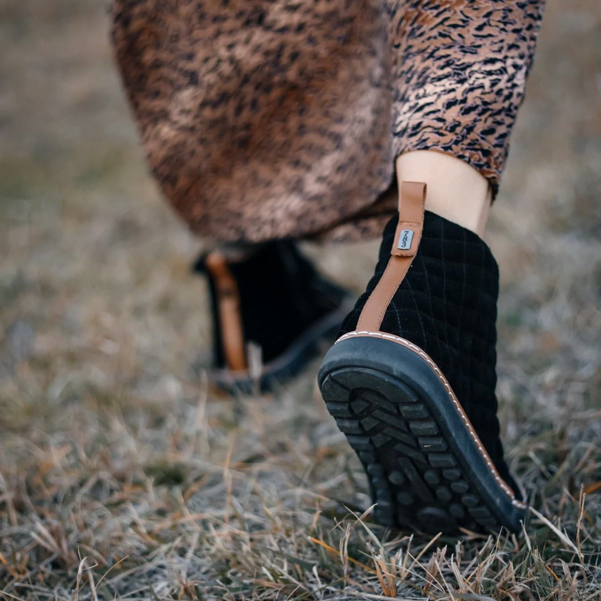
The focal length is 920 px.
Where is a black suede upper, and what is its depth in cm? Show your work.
Pixel: (449, 317)
Edge pixels: (426, 213), (514, 490)
Span in pixels = √((514 - 426)² + (490 - 213)²) = 291 px
Real span ≈ 19.3 cm
Distance = focal length × real span / span in pixels = 920 × 19.3 / 291 = 61.0 cm
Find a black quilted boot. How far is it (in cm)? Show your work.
Pixel: (426, 380)
Edge pixels: (410, 185), (436, 528)
Span in pixels = √((436 - 410)² + (528 - 185)²) = 344 px
Real span ≈ 22.6 cm
Distance = focal length × real span / span in pixels = 920 × 22.6 / 344 = 60.4 cm
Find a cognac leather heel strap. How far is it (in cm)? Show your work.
Pixel: (398, 255)
Edge pixels: (370, 331), (421, 183)
Span in pixels = √((421 - 370)² + (331 - 183)²) = 157 px
Real span ≈ 10.3 cm
Distance = focal length × real span / span in pixels = 920 × 10.3 / 157 = 60.4 cm
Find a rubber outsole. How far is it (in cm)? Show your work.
Pixel: (412, 441)
Edge pixels: (336, 343), (482, 529)
Span in pixels = √((482 - 336)² + (529 - 343)²) = 236 px
Real span ≈ 15.2 cm
Distance = focal length × real span / span in pixels = 920 × 15.2 / 236 = 59.3 cm
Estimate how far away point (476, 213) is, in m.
0.640
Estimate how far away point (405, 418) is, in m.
0.571
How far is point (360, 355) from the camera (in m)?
0.553
